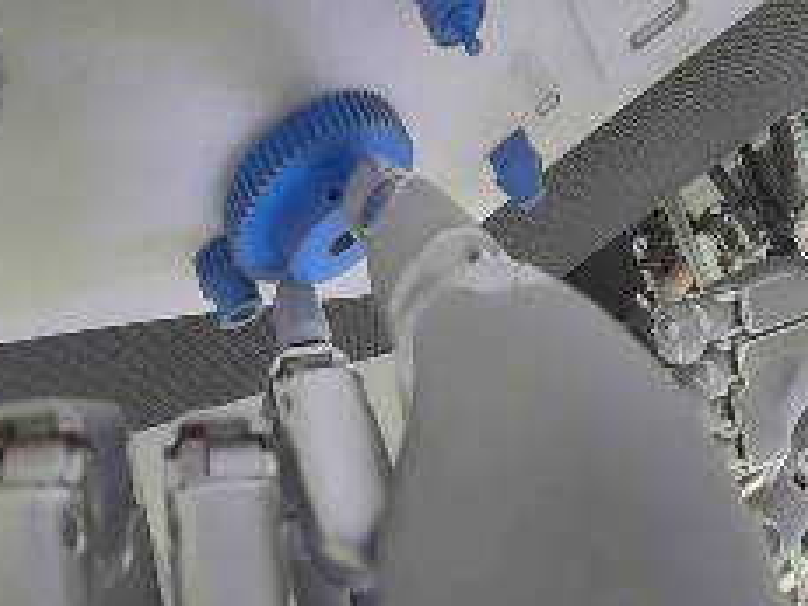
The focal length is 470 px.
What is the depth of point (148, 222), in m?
0.12
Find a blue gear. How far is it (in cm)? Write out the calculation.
Position in the image: (285, 215)
Endpoints: (265, 279), (362, 92)
Apparent span = sqrt((362 - 265)^2 + (279 - 92)^2) = 211 px
Real span ≈ 5.5 cm
Distance = focal length * real span / apparent span = 470 * 5.5 / 211 = 12.3 cm
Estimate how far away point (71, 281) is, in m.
0.12
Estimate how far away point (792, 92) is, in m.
0.37
